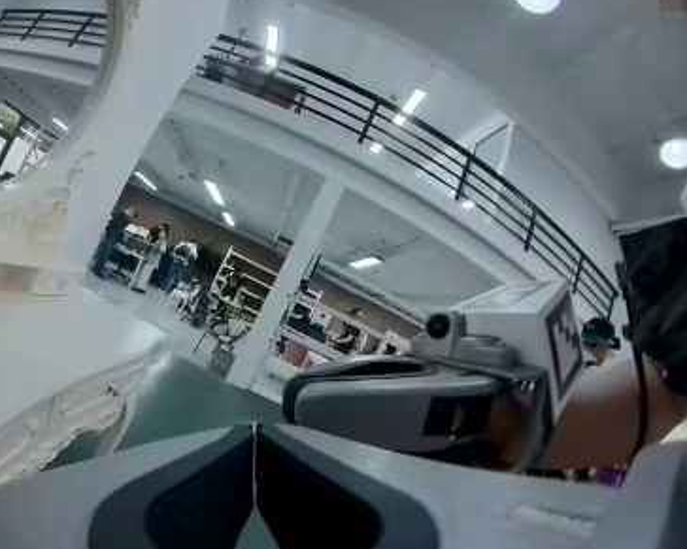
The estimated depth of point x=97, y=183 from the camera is 64.5 cm.
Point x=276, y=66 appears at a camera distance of 298.6 cm.
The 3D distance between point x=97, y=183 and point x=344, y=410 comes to 97.5 cm.
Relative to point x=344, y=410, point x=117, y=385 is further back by 37.1 cm.
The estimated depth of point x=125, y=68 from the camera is 52.8 cm.
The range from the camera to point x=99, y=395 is 43.2 cm.
